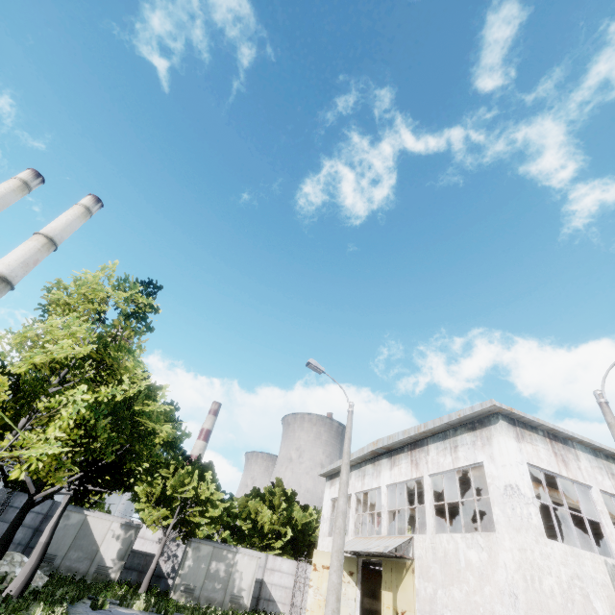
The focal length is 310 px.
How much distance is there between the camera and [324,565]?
19328 millimetres

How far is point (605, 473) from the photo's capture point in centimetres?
1441

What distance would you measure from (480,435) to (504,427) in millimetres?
1168

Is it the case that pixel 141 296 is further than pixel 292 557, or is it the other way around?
pixel 292 557

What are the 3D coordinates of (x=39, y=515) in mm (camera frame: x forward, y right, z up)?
(22766, -19813, -15402)

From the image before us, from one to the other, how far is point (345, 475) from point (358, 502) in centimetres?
1905

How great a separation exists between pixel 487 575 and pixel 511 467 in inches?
159

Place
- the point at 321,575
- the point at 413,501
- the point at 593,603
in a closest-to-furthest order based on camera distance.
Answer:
the point at 593,603 → the point at 321,575 → the point at 413,501

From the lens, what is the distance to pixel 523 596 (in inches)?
409

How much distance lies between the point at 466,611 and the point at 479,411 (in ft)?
24.8

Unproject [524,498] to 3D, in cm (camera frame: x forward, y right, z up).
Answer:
(1188, 837, -737)

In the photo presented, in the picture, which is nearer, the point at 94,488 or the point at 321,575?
the point at 94,488

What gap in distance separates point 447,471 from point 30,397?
672 inches

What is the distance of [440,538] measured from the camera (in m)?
14.2

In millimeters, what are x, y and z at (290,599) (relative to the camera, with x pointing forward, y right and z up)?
(25438, -1391, -24126)

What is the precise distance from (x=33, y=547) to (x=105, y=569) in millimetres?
6603

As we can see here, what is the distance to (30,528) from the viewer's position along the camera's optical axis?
22.2 meters

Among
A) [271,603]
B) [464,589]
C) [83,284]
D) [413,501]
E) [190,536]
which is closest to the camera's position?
[83,284]

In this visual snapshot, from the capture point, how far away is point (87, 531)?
20547mm

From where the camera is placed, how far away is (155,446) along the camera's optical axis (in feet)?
45.1

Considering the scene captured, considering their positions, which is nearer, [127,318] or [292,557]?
[127,318]

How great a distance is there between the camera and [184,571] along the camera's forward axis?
69.7 feet

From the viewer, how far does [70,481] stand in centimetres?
1101
